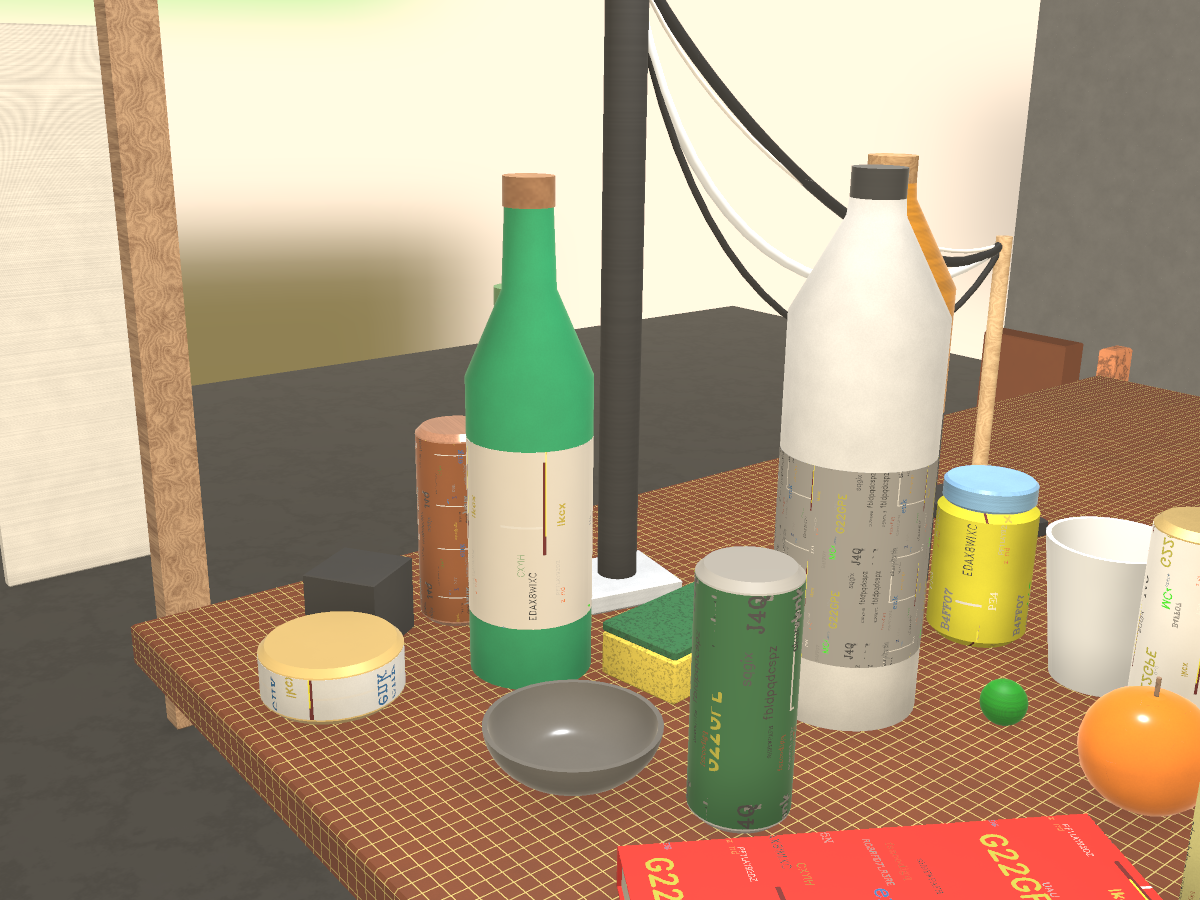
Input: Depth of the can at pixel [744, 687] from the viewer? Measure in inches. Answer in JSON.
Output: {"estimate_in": 22.9}
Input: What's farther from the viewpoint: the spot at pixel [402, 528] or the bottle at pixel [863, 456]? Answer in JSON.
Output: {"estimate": "spot at pixel [402, 528]"}
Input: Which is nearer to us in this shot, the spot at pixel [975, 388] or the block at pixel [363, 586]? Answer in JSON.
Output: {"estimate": "block at pixel [363, 586]"}
